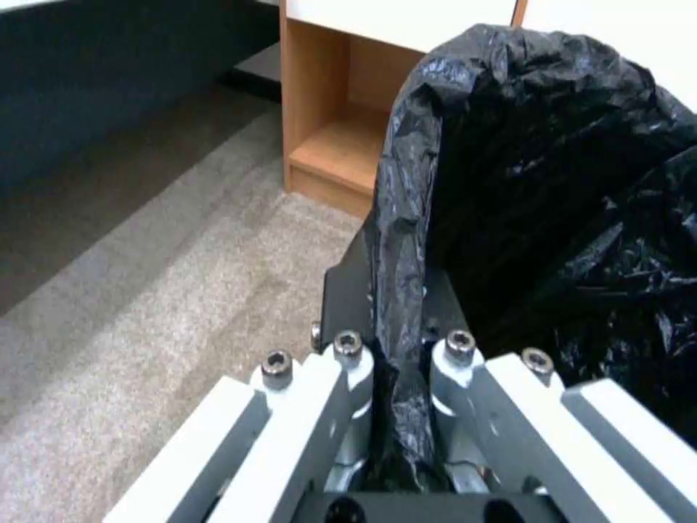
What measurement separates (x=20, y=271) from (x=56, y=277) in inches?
2.35

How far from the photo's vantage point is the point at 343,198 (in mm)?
743

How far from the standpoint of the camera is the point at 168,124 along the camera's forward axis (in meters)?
0.95

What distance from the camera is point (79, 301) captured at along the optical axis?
0.55 meters

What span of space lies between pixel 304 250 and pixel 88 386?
0.36m

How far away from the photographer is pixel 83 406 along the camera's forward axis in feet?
1.47

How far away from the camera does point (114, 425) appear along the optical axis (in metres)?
0.44

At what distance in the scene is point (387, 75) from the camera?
0.89m

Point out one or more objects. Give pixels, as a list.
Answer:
- bin [552, 181]

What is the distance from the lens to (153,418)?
0.45 m

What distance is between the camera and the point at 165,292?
0.58 meters

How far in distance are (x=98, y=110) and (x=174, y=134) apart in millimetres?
463

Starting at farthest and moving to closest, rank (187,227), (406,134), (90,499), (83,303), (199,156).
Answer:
(199,156) > (187,227) > (83,303) > (90,499) > (406,134)

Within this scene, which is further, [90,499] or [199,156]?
[199,156]

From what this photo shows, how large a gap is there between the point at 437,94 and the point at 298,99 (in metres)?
0.65

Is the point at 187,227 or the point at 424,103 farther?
the point at 187,227

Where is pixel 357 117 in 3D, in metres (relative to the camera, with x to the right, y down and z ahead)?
(0.027, -0.270, 0.891)

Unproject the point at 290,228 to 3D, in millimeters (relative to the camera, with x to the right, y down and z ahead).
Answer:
(-112, -49, 711)
